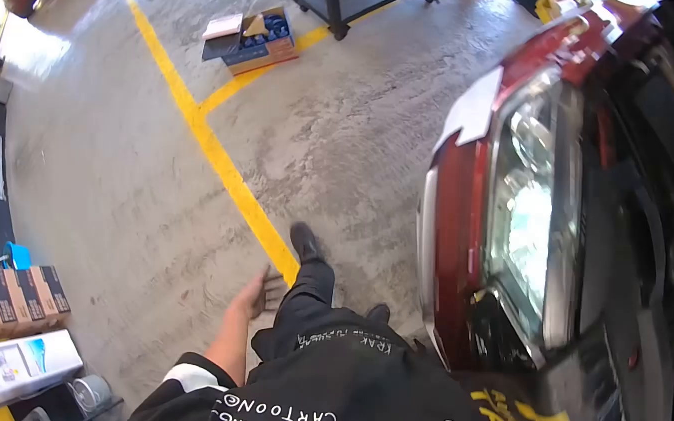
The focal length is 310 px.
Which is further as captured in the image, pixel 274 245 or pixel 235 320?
pixel 274 245

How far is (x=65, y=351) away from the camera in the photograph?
4.493 feet

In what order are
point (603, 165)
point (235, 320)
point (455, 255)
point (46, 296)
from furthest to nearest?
point (46, 296), point (455, 255), point (235, 320), point (603, 165)

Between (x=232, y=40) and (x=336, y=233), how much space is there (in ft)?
3.984

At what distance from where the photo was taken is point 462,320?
2.036 ft

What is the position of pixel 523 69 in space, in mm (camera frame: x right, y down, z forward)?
(378, -296, 495)

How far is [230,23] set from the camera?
4.750 feet

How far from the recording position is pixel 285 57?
1.606 m

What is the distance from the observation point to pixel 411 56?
5.332ft

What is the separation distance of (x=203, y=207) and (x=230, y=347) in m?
1.217

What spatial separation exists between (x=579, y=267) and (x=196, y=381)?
565 mm

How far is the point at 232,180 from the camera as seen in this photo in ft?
5.139

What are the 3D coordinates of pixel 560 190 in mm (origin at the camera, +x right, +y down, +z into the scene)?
(351, -42, 391)

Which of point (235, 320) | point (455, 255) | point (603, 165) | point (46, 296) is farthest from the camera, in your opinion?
point (46, 296)

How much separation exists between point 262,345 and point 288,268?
85.3 cm

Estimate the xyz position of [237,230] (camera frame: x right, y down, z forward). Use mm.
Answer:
(-509, 98, 1533)

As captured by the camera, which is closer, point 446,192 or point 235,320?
point 235,320

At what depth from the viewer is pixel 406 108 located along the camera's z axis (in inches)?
61.90

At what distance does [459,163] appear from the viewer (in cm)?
65.5

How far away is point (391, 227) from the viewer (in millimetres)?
1487

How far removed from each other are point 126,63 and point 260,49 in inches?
48.73

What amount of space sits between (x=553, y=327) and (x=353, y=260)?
3.725 ft

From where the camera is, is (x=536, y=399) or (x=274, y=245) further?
(x=274, y=245)
